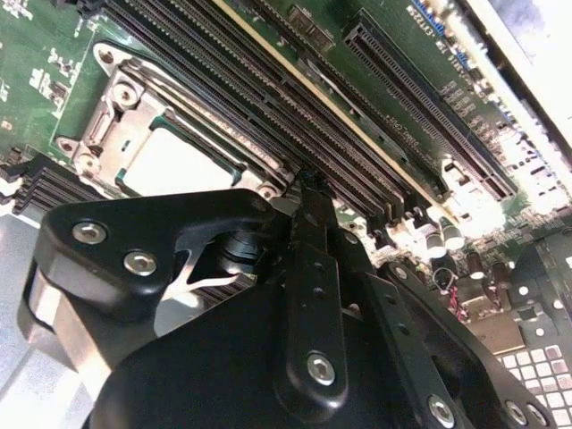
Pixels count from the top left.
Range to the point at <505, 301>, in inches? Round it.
7 in

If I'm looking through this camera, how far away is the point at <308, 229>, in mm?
111 mm

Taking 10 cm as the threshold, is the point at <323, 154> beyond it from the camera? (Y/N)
Y

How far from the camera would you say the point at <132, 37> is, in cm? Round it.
12 cm

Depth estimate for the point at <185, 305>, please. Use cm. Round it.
23 cm

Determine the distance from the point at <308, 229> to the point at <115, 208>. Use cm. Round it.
6 cm

